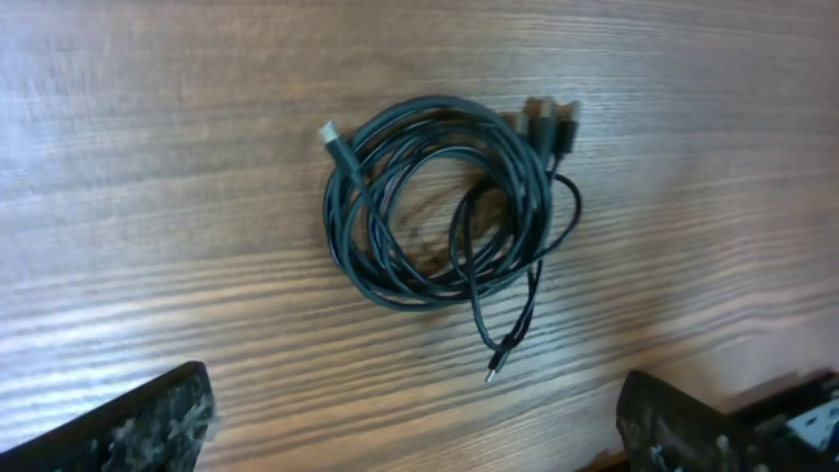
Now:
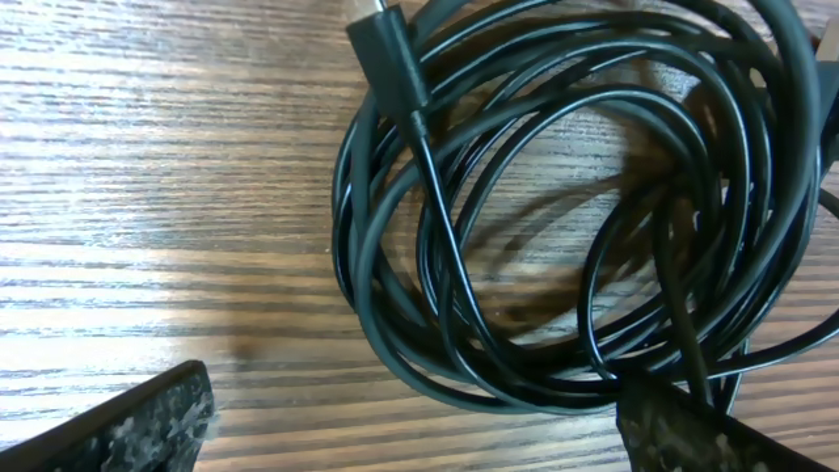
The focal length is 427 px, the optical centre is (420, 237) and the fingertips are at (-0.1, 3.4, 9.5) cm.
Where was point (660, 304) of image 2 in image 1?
[492, 244]
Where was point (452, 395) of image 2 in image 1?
[403, 305]
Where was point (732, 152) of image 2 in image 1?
[509, 167]
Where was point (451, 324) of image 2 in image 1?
[395, 271]
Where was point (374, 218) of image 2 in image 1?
[346, 225]
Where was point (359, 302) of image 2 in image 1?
[346, 266]
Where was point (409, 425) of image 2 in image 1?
[380, 334]
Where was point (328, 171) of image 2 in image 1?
[319, 207]
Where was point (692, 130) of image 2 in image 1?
[488, 159]
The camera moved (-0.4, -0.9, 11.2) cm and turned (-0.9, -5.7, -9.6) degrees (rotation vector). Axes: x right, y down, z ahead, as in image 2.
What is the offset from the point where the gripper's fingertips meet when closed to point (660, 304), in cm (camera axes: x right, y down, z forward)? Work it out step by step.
Match in image 1: (492, 244)
Lens distortion: small
With the camera's turn undone = (492, 244) rotated by (0.9, 5.7, 9.6) degrees = (535, 253)
Shift in x = 535 - 660 = -125 px
Pixels from centre = 535 - 420 = 115 px
Depth = (focal length * move right - pixels from centre * move ahead) / shift = (427 * (-0.4) - 115 * 11.2) / (-125) = (-170.8 - 1288) / (-125) = -1458.8 / (-125) = 11.7 cm
Right of the camera = (x - centre x) * depth / focal length = (660 - 420) * 11.7 / 427 = 6.6 cm
Down from the camera = (y - centre y) * depth / focal length = (304 - 237) * 11.7 / 427 = 1.8 cm
From the fingertips = (right, down, depth) - fingertips = (6.6, 1.8, 11.7) - (-0.1, 3.4, 9.5) = (6.7, -1.6, 2.2) cm
Between the fingers? no
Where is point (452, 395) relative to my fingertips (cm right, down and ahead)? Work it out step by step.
Match in image 1: (403, 305)
Lens distortion: small
With the camera's turn undone = (403, 305) rotated by (0.9, 5.7, 9.6) degrees = (435, 298)
Shift in y = 298 - 395 = -97 px
Pixels from centre = 298 - 237 = 61 px
Depth = (focal length * move down - pixels from centre * move ahead) / shift = (427 * (-0.9) - 61 * 11.2) / (-97) = (-384.3 - 683.2) / (-97) = -1067.5 / (-97) = 11.0 cm
Right of the camera = (x - centre x) * depth / focal length = (452 - 420) * 11.0 / 427 = 0.8 cm
Down from the camera = (y - centre y) * depth / focal length = (395 - 237) * 11.0 / 427 = 4.1 cm
From the fingertips = (right, down, depth) - fingertips = (0.8, 4.1, 11.0) - (-0.1, 3.4, 9.5) = (0.9, 0.7, 1.5) cm
Between the fingers? maybe
